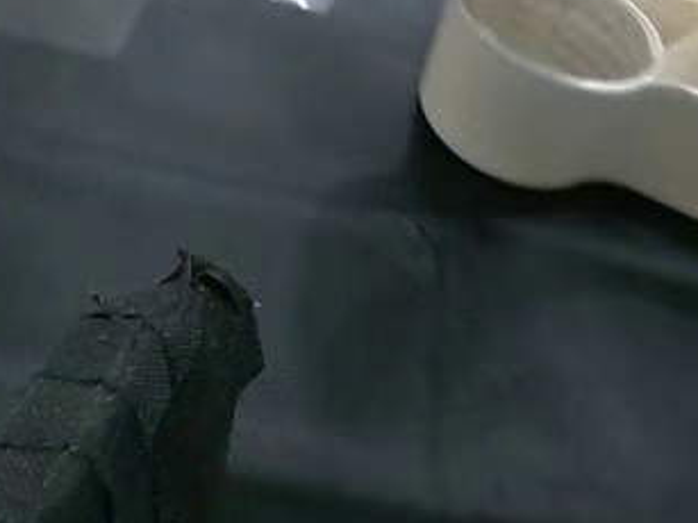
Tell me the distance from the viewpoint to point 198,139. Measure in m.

0.215 metres

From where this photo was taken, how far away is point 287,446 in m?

0.172 metres

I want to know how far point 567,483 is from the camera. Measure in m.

0.182 metres

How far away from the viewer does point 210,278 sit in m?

0.095 metres

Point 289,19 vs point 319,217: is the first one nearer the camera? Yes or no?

no

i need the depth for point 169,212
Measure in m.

0.199 metres

